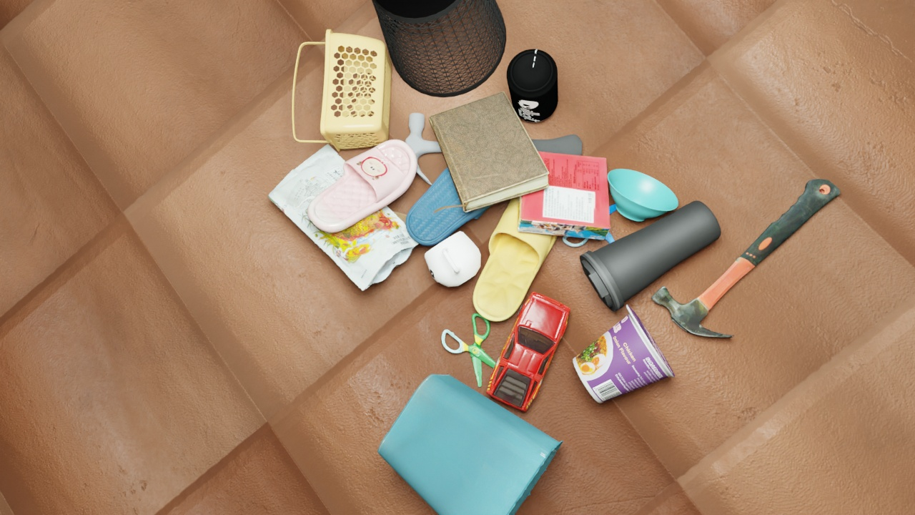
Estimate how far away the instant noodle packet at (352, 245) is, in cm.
114.3
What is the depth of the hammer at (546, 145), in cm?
115.1
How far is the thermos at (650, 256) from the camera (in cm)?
105.5
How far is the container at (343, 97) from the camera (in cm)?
115.6
